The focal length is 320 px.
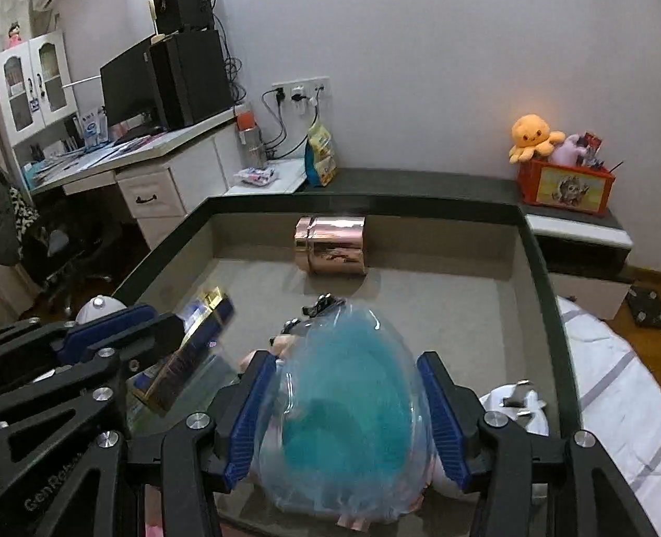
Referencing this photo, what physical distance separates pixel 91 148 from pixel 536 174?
2.27 m

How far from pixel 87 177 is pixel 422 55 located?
4.354ft

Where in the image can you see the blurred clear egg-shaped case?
(345, 412)

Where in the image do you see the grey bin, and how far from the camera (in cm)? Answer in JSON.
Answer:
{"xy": [536, 263], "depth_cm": 16.4}

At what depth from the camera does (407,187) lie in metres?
1.04

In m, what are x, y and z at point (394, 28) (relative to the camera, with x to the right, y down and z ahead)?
(0.206, -0.810, 0.846)

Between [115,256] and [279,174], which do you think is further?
[115,256]

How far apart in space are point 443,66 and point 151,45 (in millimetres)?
1002

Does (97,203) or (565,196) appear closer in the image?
(565,196)

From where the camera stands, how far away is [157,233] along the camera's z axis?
105.0 cm

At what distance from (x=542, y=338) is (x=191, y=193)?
3.442 ft

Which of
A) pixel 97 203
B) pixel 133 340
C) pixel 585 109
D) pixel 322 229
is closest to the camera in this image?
pixel 133 340

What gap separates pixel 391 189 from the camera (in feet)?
3.41

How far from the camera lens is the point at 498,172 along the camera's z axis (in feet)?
3.41

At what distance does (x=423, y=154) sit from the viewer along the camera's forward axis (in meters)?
1.11

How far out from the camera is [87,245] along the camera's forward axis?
1351mm

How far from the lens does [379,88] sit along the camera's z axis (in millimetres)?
1001

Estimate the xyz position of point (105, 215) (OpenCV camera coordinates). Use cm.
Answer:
(-140.7, -34.0, 163.8)

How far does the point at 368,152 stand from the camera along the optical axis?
117.2 cm
